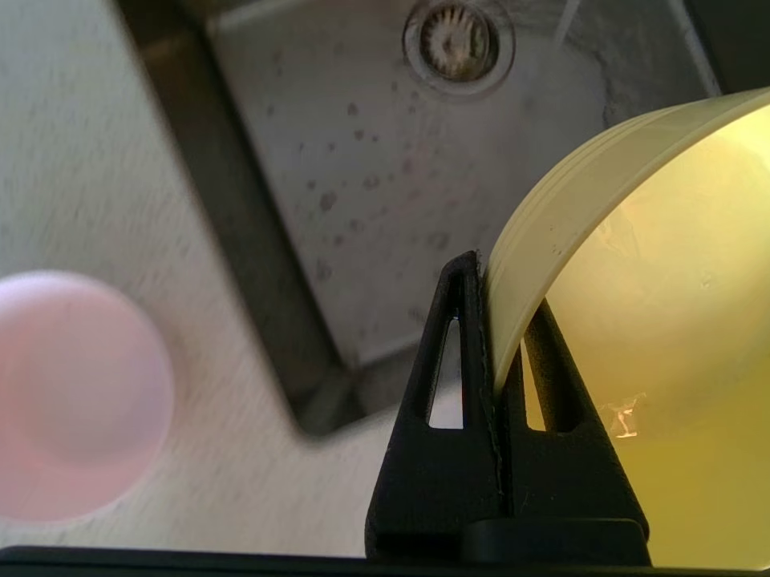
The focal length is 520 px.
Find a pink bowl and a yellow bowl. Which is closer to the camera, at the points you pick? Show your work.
Pink bowl: at (35, 397), depth ≈ 28.4 cm
Yellow bowl: at (716, 336), depth ≈ 18.0 cm
Compare the depths: 18.0 < 28.4
Closer: yellow bowl
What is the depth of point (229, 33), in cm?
52.2
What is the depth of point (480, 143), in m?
0.54
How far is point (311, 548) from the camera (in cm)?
30.2
